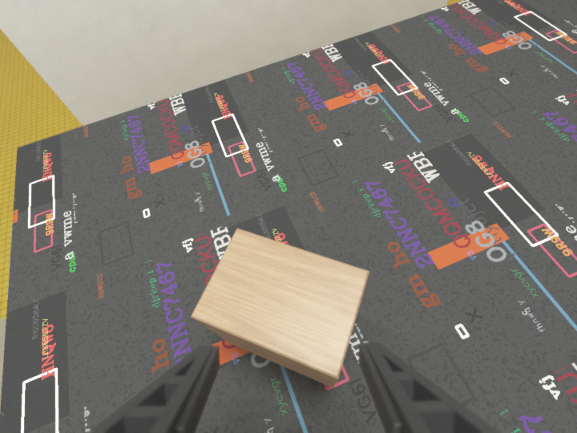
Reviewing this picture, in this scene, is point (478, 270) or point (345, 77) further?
point (345, 77)

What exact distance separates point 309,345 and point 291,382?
85mm

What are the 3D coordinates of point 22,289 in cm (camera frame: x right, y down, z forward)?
(-22.1, 6.1, 26.9)

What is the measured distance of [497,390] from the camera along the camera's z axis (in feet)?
0.672

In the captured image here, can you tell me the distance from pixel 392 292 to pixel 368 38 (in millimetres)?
318

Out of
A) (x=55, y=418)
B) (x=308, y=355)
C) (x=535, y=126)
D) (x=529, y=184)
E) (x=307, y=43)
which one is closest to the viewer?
(x=308, y=355)

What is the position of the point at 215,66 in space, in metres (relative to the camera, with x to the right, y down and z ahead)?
(-0.135, -0.276, 0.596)

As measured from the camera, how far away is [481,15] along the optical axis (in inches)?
15.82

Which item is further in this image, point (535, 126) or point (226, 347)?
point (535, 126)

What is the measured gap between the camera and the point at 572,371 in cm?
20.6

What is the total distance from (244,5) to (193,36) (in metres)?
0.097

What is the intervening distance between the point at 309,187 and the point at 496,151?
0.174 meters

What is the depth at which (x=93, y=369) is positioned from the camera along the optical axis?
23.3 cm

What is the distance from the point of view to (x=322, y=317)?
0.512ft

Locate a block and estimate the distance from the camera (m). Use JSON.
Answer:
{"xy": [284, 305], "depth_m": 0.161}

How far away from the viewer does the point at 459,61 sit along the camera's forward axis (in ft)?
1.191

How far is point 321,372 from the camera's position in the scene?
146mm

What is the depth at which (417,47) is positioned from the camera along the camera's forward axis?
38.1 centimetres
